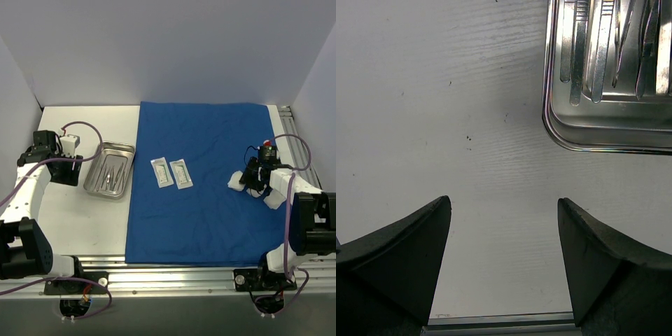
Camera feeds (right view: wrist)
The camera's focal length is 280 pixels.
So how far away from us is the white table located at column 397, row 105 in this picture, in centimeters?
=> 25.6 cm
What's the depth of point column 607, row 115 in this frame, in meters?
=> 0.234 m
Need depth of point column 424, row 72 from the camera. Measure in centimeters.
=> 24.2 cm
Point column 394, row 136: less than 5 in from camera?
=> nope
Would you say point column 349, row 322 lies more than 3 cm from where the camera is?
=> yep
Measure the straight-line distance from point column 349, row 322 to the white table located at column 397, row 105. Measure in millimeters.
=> 221 mm
